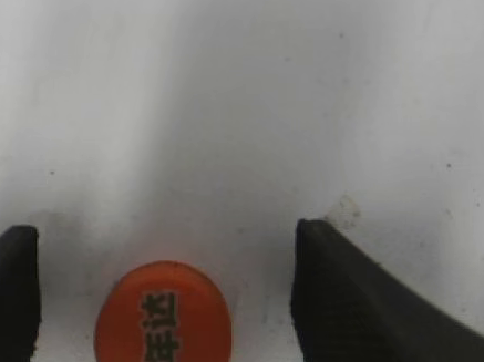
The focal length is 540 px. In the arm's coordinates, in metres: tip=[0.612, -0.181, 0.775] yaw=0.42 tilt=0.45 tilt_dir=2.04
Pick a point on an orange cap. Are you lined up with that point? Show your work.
Orange cap: pixel (163, 351)
Spot straight below the gripper: (169, 265)
Gap right in the image ≈ -0.002 m
Gap up in the image ≈ -0.016 m
Image right, in the arm's axes = (cos(yaw), sin(yaw)) = (cos(0.42), sin(0.42)) = (0.913, 0.408)
Image up, in the arm's axes = (-sin(yaw), cos(yaw)) = (-0.408, 0.913)
Move = gap right · image right + gap up · image up = -0.002 · (0.913, 0.408) + (-0.016) · (-0.408, 0.913) = (0.005, -0.015) m
Target = tip + move = (0.612, -0.181) + (0.005, -0.015) = (0.617, -0.196) m
Distance to move = √(0.005² + (-0.015)²) = 0.016 m
Lined up (within 0.02 m)? 0.016 < 0.02, so yes
